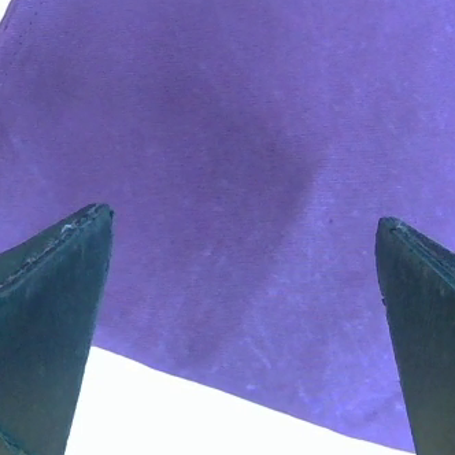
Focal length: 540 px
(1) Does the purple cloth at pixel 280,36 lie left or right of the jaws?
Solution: right
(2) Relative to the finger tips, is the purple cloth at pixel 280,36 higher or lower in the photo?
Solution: Higher.
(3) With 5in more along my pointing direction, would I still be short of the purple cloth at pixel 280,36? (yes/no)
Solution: No.
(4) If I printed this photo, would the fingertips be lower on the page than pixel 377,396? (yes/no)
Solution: No.
